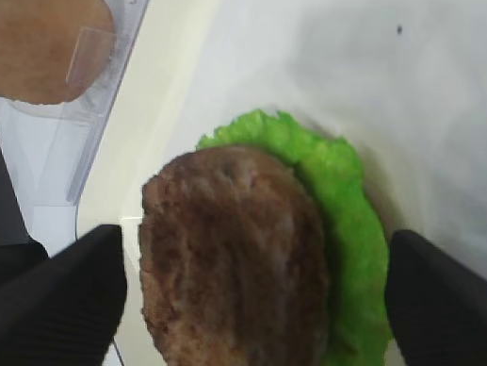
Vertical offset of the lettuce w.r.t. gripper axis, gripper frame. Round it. up 1cm
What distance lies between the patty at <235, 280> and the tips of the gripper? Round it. 3cm
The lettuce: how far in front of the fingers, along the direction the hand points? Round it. 3cm
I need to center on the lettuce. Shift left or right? right
